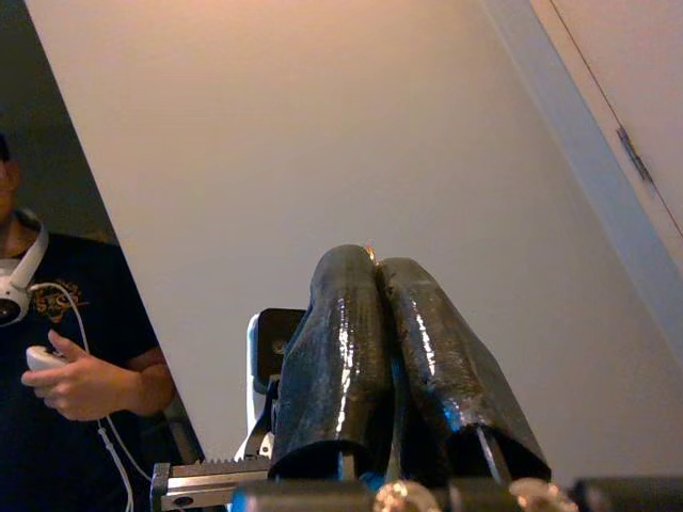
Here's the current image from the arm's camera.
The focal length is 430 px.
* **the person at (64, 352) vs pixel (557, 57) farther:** pixel (557, 57)
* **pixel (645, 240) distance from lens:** 834 mm
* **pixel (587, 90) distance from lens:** 854 mm
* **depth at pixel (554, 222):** 850 mm
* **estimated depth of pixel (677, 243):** 787 mm
